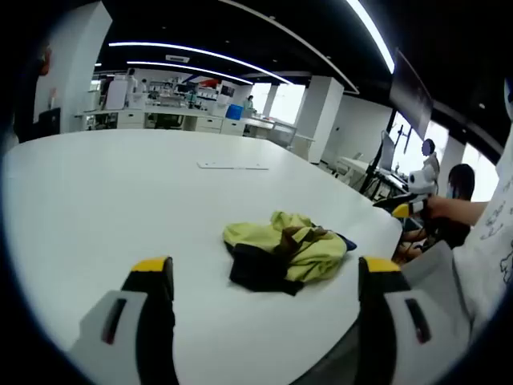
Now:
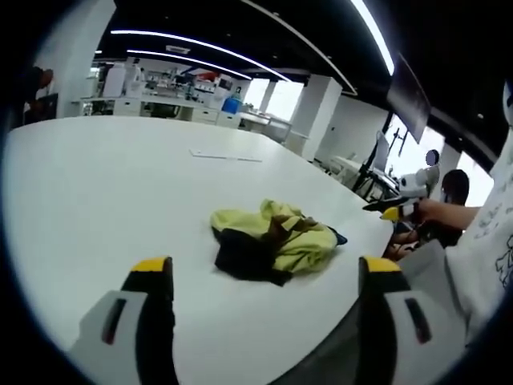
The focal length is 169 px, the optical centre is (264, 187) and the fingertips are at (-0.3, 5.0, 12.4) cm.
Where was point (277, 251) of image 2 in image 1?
[289, 262]
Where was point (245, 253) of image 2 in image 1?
[258, 266]
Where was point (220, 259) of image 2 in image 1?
[234, 273]
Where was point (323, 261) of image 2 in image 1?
[333, 269]
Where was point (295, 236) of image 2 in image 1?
[306, 246]
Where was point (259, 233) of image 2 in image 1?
[271, 246]
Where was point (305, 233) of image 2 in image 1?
[316, 242]
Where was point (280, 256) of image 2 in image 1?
[292, 267]
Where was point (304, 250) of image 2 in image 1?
[314, 260]
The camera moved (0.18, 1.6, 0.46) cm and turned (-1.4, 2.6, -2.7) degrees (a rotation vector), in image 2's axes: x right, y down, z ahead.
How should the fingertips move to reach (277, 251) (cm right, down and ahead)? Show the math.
In image 1: (289, 262)
Lens distortion: small
Corrected for the turn = (289, 262) rotated by (1.4, -2.6, 2.7) degrees = (278, 258)
Shift in y = 258 - 251 = 7 px, too small to triangulate
Estimated depth ≈ 24.1 cm
Right of the camera ≈ 2.0 cm
Down from the camera ≈ 9.5 cm
Offset = (right, down, depth) - fingertips = (2.0, 9.5, 24.1) - (-0.3, 5.0, 12.4) = (2.3, 4.5, 11.7) cm
Between the fingers? no
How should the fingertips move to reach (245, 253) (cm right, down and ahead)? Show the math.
In image 1: (258, 266)
Lens distortion: small
Corrected for the turn = (258, 266) rotated by (1.4, -2.6, 2.7) degrees = (247, 261)
Shift in y = 261 - 253 = 8 px, too small to triangulate
Estimated depth ≈ 22.2 cm
Right of the camera ≈ -2.6 cm
Down from the camera ≈ 9.1 cm
Offset = (right, down, depth) - fingertips = (-2.6, 9.1, 22.2) - (-0.3, 5.0, 12.4) = (-2.3, 4.1, 9.8) cm
Between the fingers? no
